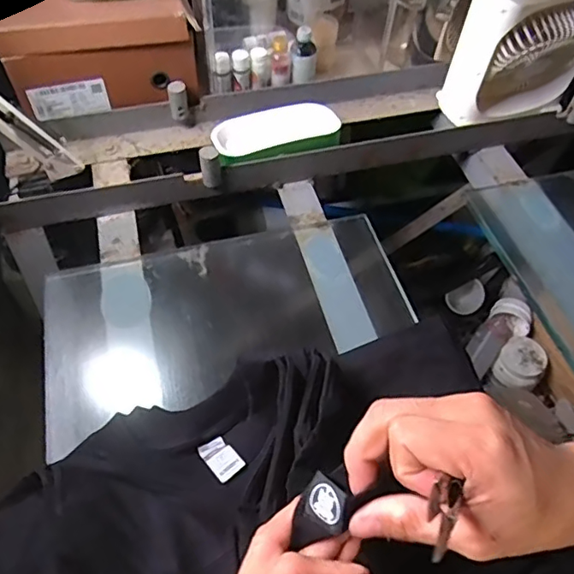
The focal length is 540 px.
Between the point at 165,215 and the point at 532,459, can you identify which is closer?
the point at 532,459

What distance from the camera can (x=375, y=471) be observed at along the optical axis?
279mm

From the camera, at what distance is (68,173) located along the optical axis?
734mm

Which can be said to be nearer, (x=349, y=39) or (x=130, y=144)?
(x=130, y=144)

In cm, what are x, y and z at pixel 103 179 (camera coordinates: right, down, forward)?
(-25.9, -15.2, 76.1)

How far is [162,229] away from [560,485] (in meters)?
1.514

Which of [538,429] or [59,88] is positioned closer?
[59,88]

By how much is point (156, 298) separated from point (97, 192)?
0.587 feet

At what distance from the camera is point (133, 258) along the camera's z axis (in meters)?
0.676

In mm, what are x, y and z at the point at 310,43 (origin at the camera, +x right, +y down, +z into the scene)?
(36, -366, 809)

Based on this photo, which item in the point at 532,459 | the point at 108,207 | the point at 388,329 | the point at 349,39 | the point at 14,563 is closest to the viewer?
the point at 532,459

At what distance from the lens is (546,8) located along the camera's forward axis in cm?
69.9

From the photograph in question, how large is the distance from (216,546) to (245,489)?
2.00 inches

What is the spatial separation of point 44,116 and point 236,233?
52.5 cm

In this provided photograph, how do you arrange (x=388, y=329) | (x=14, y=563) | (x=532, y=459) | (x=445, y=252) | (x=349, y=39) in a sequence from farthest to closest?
(x=445, y=252) > (x=349, y=39) > (x=388, y=329) > (x=14, y=563) > (x=532, y=459)

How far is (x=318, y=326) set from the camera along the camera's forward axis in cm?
62.8

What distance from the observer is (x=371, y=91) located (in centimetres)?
87.8

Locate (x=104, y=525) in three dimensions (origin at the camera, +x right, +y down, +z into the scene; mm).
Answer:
(-146, 191, 431)

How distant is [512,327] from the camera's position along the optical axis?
130.6cm

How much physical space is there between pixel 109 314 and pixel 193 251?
0.416ft

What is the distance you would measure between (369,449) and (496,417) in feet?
0.214

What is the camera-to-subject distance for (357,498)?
28.2 centimetres

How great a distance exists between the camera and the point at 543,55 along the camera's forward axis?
0.771m
